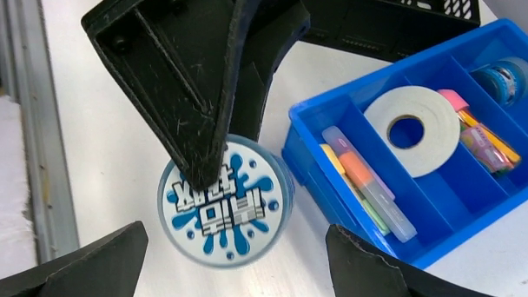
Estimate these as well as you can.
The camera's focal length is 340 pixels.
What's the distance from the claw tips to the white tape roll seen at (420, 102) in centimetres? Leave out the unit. 33.7
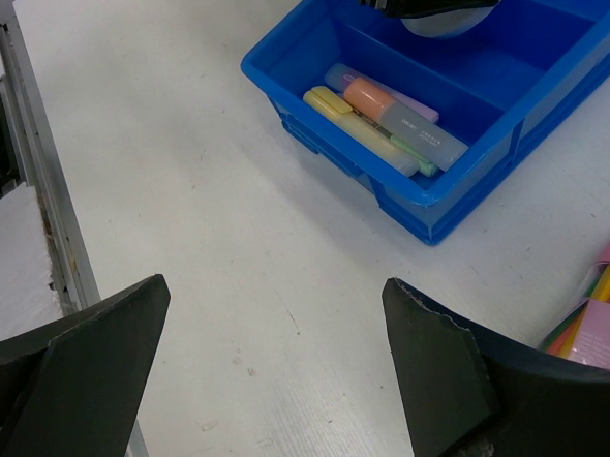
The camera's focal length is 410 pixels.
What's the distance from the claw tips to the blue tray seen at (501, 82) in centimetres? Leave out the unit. 28.9
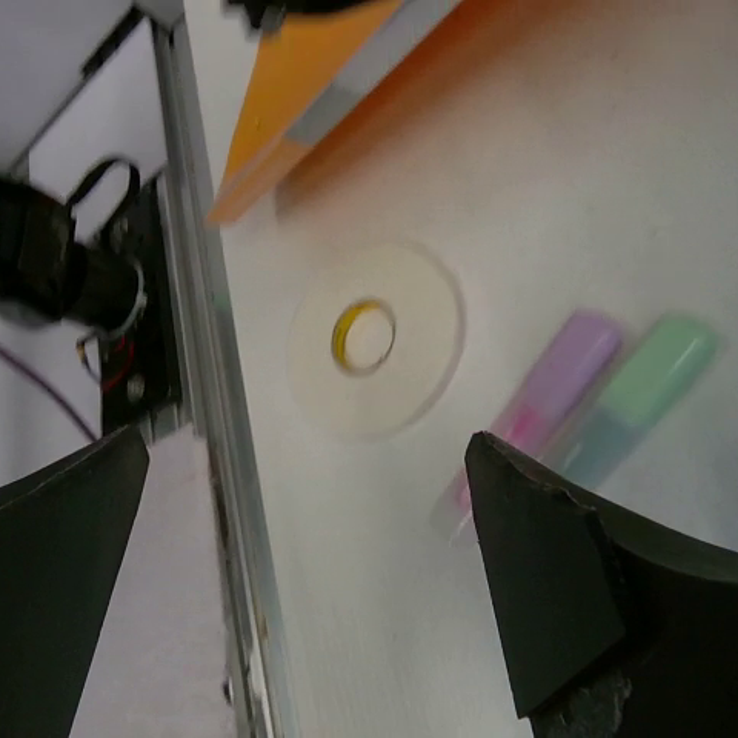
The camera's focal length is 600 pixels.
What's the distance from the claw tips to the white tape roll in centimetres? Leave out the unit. 18.7
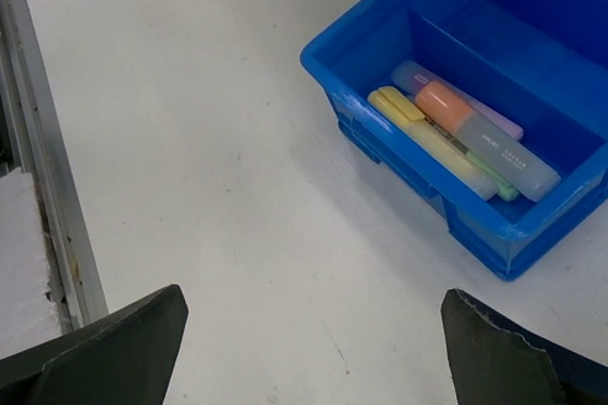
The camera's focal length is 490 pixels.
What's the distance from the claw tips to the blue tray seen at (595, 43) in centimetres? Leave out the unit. 31.5
